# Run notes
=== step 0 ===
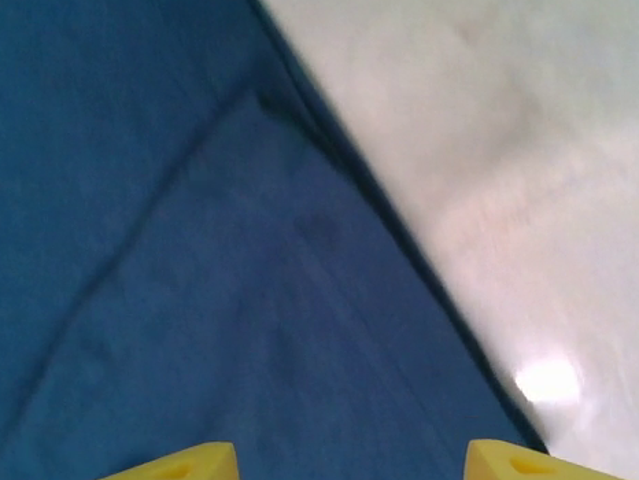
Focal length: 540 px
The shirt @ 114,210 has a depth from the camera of 15.7 cm.
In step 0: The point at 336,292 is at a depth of 14.9 cm.
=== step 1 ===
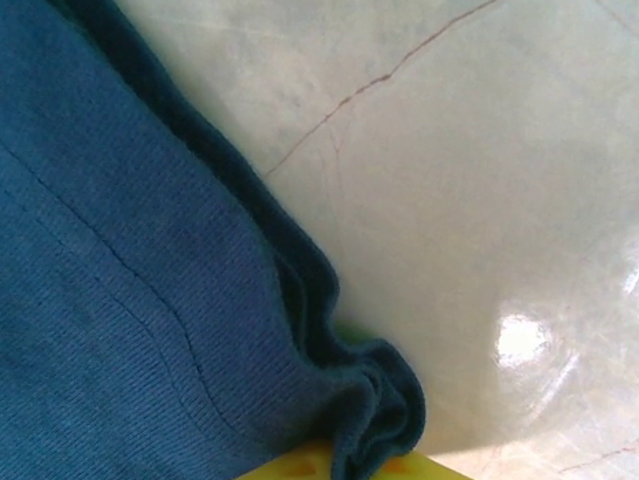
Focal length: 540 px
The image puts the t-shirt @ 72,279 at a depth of 8.4 cm.
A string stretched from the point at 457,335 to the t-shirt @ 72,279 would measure 6.0 cm.
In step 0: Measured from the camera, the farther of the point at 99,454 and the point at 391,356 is the point at 99,454.
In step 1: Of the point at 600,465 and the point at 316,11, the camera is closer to the point at 316,11.
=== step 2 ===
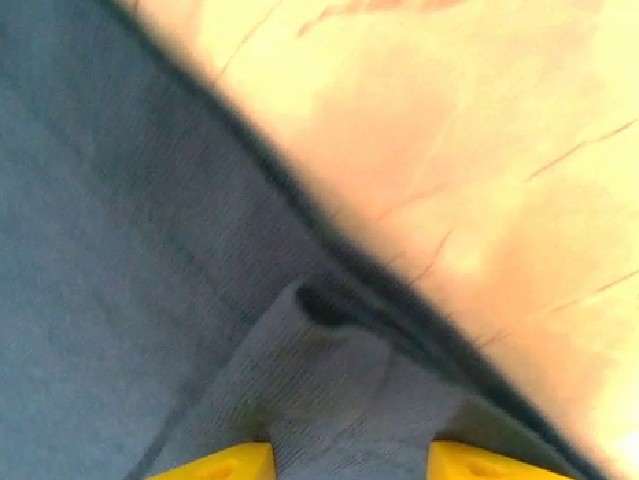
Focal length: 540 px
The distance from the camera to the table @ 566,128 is 6.5 cm.
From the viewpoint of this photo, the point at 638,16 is 5.8 cm away.
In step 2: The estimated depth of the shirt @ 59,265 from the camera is 9.7 cm.
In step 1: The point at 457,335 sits 8.1 cm from the camera.
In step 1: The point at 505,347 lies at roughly 8.1 cm from the camera.
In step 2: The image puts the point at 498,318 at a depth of 8.0 cm.
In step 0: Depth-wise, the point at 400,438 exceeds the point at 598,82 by 4.4 cm.
